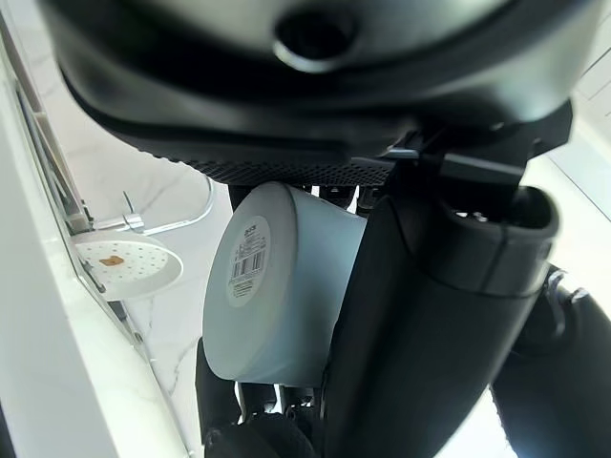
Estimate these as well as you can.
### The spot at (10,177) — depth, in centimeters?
20.7 cm

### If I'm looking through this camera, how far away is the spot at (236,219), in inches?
4.5 in

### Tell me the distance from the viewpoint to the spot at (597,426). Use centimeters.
8.6 cm

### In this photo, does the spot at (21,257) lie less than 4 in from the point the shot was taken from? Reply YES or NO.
NO

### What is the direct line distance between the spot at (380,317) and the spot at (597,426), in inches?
3.2 in

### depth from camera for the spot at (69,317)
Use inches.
7.4 in

